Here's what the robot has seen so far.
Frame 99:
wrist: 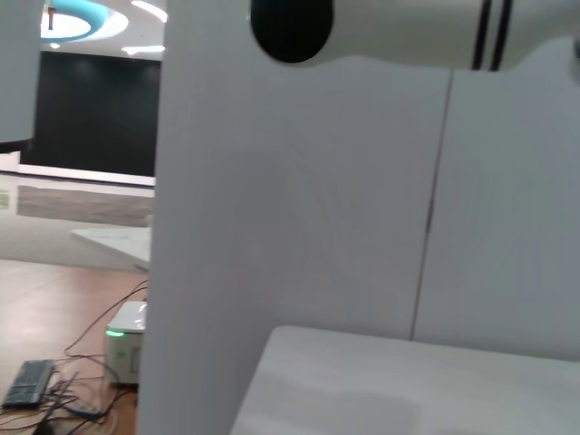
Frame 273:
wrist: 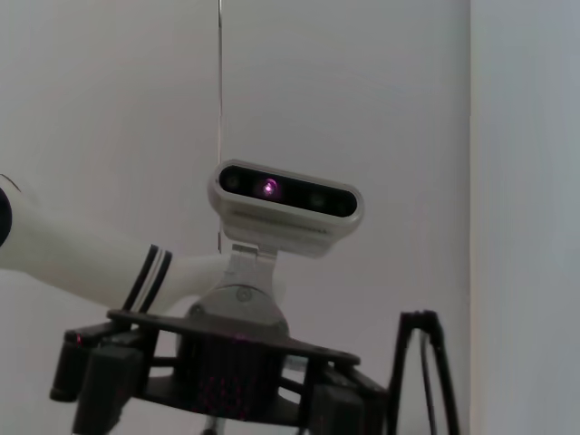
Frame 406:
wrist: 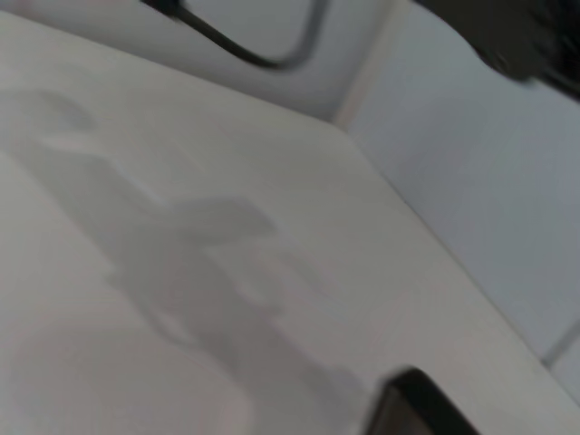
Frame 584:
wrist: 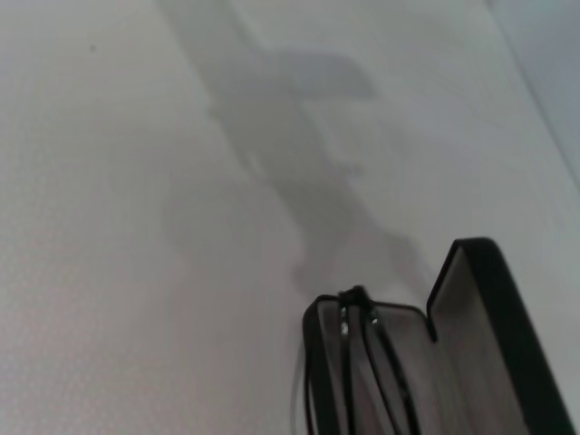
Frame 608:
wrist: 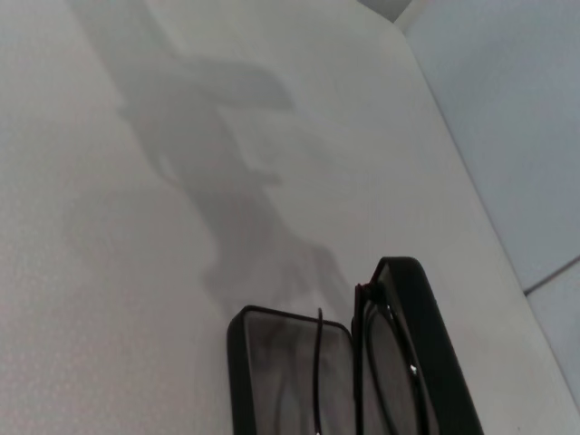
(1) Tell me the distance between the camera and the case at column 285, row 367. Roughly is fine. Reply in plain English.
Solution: Roughly 26cm from the viewpoint.
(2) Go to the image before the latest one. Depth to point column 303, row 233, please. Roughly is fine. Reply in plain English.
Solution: It's 29cm away.
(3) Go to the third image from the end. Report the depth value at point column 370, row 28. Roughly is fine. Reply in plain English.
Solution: About 65cm.
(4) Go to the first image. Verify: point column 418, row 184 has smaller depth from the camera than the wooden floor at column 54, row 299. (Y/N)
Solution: Y
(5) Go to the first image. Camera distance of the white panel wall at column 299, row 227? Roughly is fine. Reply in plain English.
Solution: Roughly 77cm.
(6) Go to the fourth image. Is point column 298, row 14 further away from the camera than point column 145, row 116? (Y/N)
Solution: Y
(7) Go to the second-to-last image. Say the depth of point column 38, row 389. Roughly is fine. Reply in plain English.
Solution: Approximately 19cm.
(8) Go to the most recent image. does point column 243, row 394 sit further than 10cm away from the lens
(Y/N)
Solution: Y
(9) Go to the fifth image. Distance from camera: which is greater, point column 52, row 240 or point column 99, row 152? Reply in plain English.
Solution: Farther: point column 99, row 152
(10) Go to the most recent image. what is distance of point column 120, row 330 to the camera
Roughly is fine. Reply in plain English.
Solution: That's 23cm.
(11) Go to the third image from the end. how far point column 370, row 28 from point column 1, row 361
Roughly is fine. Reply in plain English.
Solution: ~55cm
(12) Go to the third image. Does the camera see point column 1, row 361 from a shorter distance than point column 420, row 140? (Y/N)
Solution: Y
